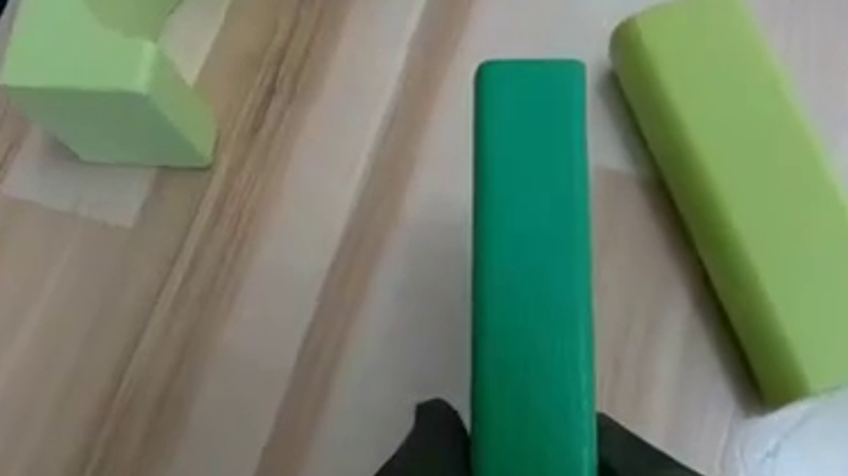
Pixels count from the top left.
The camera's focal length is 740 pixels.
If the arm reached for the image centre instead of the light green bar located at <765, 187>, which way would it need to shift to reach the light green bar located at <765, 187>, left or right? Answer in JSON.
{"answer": "right"}

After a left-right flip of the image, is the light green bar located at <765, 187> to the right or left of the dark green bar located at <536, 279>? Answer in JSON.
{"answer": "left"}

